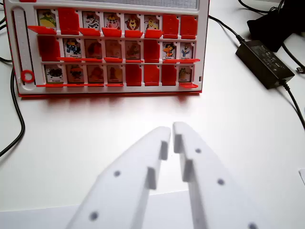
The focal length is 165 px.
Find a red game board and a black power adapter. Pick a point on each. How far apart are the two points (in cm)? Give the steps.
Red game board: at (109, 45), depth ≈ 26.6 cm
Black power adapter: at (264, 62), depth ≈ 35.2 cm
Difference across the image ≈ 30.6 cm
Depth difference = 35.2 - 26.6 = 8.6 cm
Total distance = √(difference across the image² + depth difference²) = √(30.6² + 8.6²) = 31.8 cm
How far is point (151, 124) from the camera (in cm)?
27.1
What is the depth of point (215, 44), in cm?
41.6
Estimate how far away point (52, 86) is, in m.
0.259
